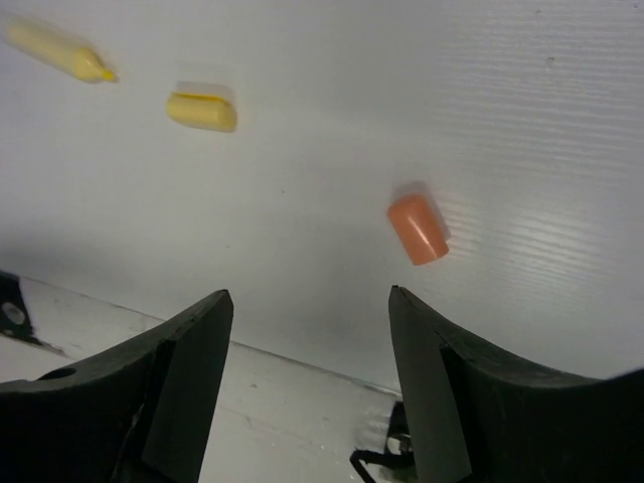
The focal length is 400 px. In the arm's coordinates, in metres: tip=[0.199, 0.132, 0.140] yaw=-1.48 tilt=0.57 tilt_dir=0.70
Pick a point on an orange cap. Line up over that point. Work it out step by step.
Orange cap: at (415, 221)
Where the gripper would land: (383, 201)
Error right in the picture ≈ 0.023 m
Error up in the picture ≈ -0.005 m
Picture right, in the arm's axes = (cos(yaw), sin(yaw)) = (cos(-1.48), sin(-1.48)) = (0.091, -0.996)
Picture up, in the arm's axes = (-sin(yaw), cos(yaw)) = (0.996, 0.091)
Move = error right × picture right + error up × picture up = 0.023 × (0.091, -0.996) + (-0.005) × (0.996, 0.091) = (-0.003, -0.023) m
Goal = tip + move = (0.199, 0.132) + (-0.003, -0.023) = (0.196, 0.109) m
Length of the move = √((-0.003)² + (-0.023)²) = 0.023 m
Lined up before the move (within 0.02 m)? 0.023 ≥ 0.02, so no
